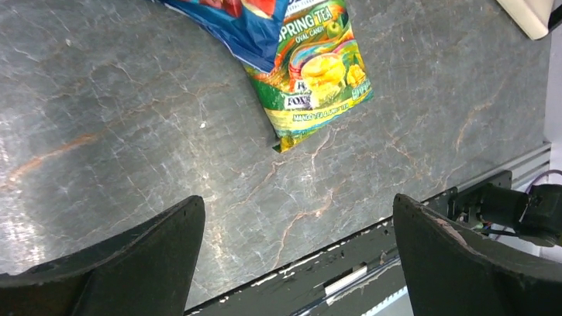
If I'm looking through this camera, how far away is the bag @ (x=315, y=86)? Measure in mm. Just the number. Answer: 305
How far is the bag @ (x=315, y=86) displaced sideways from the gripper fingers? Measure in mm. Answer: 16 right
